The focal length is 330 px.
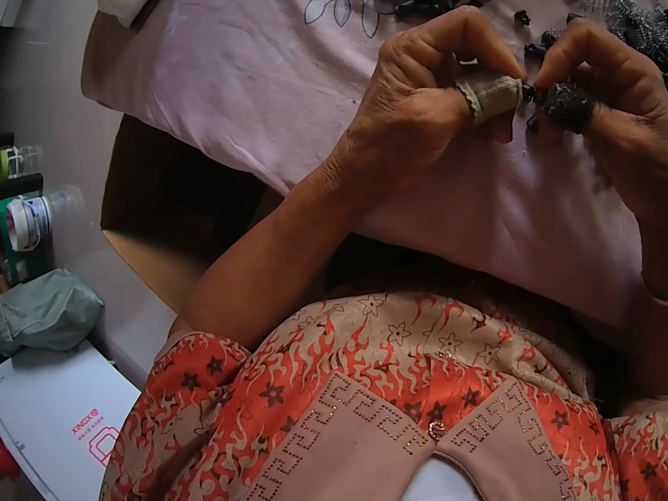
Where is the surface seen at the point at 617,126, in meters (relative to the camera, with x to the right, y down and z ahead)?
(0.131, -0.057, 0.101)

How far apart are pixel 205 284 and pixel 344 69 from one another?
0.196m

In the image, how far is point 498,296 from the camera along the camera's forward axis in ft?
0.784

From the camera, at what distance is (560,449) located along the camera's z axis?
0.134 m

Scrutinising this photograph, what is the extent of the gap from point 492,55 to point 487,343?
186mm

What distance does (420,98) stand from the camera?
139mm

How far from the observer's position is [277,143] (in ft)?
0.790

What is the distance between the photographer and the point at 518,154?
0.187 meters

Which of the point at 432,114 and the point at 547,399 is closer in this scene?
the point at 432,114

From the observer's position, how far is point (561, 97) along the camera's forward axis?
0.373ft

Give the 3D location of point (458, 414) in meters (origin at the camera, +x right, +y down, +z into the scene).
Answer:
(0.066, 0.095, 0.159)

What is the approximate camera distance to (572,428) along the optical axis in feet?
0.461

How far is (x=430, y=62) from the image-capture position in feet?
0.455

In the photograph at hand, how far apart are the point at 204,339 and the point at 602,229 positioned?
0.301 meters

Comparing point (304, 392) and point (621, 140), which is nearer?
point (621, 140)

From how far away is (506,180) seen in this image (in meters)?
0.198

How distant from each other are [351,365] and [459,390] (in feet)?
0.220

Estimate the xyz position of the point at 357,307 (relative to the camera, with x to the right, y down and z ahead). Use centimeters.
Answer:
(1.4, 3.7, 20.9)

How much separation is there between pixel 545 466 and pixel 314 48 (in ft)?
1.023

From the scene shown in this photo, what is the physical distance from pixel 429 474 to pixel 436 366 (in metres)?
0.065
